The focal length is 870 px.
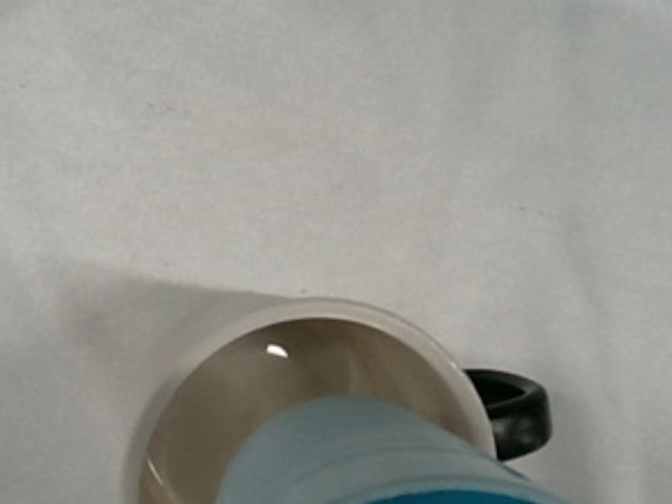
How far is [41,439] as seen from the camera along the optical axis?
274 millimetres

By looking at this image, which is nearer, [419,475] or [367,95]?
[419,475]

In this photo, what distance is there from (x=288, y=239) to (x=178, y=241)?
0.122 feet

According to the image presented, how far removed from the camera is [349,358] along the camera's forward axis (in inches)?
11.20

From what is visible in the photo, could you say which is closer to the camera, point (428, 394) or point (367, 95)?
point (428, 394)

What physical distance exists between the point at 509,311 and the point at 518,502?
0.143 metres

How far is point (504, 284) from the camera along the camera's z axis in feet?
1.040

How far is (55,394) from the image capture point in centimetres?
27.5

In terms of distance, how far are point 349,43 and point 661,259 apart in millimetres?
141

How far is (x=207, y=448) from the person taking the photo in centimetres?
28.0

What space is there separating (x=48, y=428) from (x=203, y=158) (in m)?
0.102

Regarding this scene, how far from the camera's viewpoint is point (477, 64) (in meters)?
0.313

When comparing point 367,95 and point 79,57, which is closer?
point 79,57

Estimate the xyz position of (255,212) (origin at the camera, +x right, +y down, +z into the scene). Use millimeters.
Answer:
(-28, -13, 293)

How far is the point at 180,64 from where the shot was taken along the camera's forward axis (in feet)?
0.937

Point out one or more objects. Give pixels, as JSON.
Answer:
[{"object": "mug", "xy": [239, 430]}]

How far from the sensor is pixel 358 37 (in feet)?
0.989

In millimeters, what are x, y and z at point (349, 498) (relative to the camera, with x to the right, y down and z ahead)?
(2, 35, 122)
